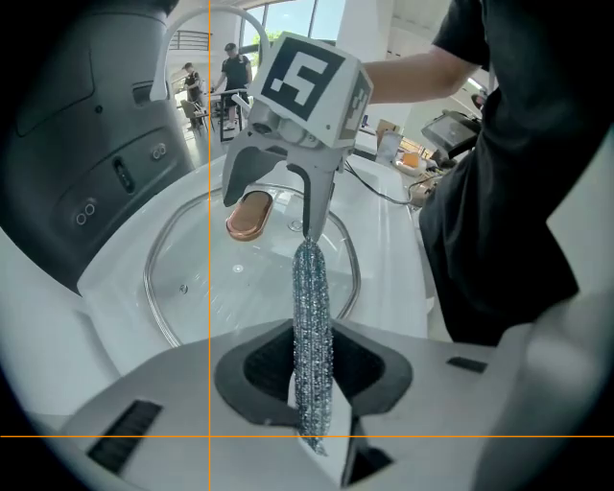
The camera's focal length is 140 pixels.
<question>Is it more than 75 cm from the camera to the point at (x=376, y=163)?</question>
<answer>No</answer>
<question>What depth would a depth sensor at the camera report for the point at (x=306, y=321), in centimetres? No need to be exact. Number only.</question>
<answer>8</answer>
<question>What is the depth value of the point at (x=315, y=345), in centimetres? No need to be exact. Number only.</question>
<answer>7</answer>
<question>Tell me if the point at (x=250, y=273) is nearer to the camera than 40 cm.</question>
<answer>Yes</answer>
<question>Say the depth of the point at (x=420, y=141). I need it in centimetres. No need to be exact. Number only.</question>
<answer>271</answer>
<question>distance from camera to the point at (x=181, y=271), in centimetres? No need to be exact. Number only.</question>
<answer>16</answer>
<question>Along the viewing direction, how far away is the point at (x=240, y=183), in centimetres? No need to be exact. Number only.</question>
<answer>18</answer>
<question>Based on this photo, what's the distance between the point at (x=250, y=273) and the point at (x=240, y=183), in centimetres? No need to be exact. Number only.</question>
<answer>13</answer>
